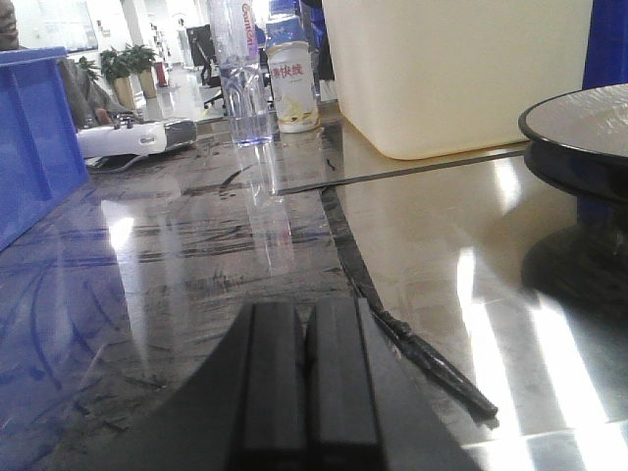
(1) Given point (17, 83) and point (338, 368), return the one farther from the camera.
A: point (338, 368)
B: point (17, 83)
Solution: B
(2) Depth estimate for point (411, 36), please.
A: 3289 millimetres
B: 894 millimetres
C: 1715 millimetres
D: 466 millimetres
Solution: D
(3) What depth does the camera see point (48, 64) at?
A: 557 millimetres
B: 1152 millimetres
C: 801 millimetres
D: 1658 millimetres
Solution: A
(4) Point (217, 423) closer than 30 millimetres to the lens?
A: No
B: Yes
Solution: A
